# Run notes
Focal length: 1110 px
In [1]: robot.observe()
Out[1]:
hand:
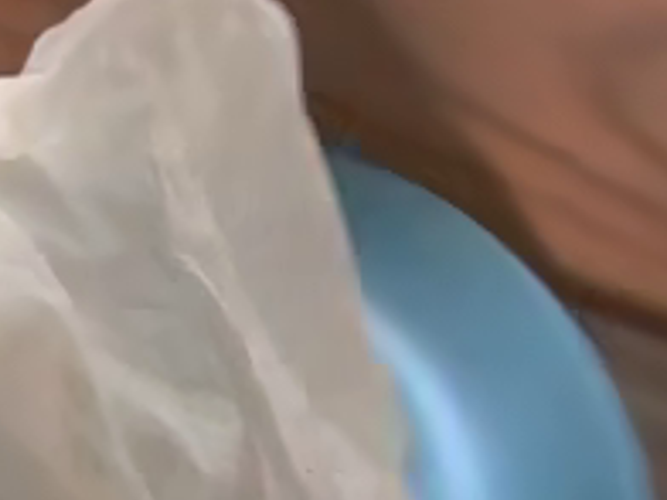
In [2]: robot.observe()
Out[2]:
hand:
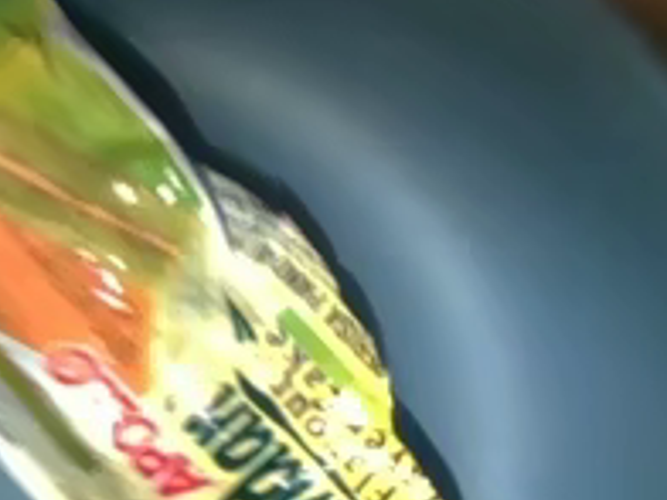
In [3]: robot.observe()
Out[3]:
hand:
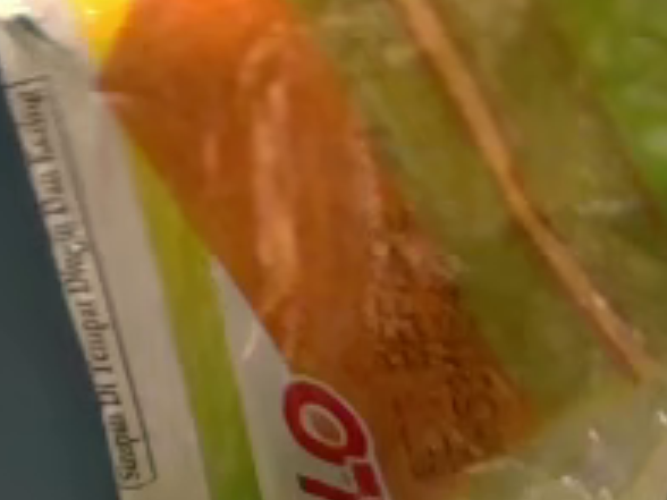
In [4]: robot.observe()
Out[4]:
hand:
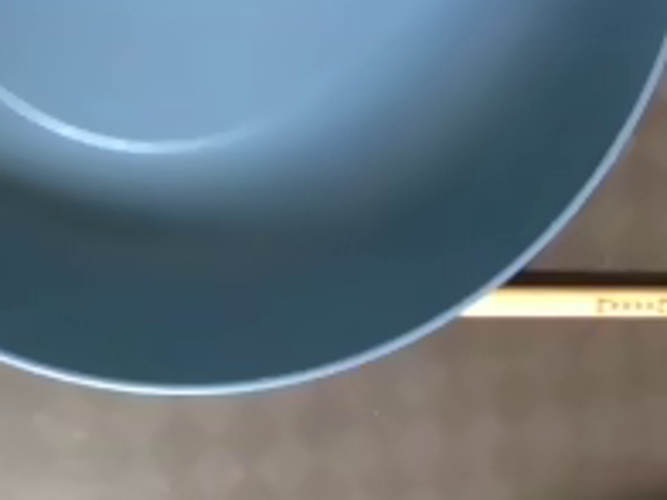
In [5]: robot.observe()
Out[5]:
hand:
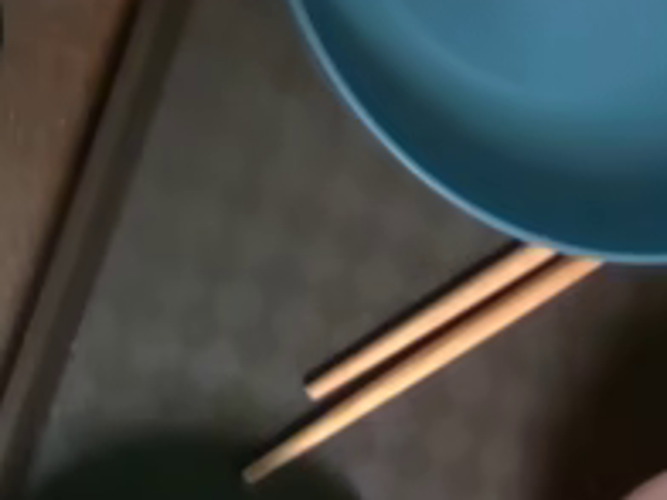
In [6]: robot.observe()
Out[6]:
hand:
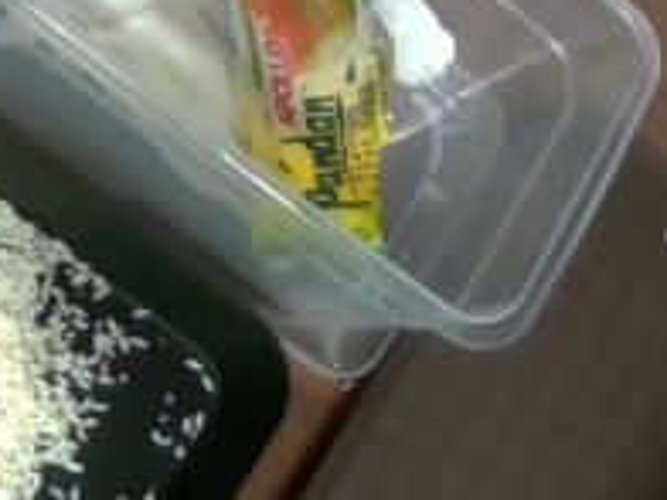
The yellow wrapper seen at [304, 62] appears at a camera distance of 40 cm.
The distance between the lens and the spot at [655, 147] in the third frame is 9 cm.
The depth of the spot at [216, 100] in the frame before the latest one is 29 cm.
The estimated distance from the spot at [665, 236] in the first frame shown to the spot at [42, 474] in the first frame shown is 31 cm.
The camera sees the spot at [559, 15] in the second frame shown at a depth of 16 cm.
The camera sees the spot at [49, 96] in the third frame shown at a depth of 9 cm.
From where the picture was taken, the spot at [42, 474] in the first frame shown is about 8 cm away.
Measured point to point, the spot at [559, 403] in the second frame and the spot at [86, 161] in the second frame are 9 cm apart.
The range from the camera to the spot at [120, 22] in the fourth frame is 24 cm.
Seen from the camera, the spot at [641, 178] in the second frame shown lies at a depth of 16 cm.
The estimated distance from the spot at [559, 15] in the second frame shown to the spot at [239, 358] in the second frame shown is 7 cm.
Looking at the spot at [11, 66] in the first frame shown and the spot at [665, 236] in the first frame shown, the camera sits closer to the spot at [11, 66] in the first frame shown.
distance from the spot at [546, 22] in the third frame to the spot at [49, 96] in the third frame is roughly 4 cm
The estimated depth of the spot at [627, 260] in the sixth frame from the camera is 49 cm.
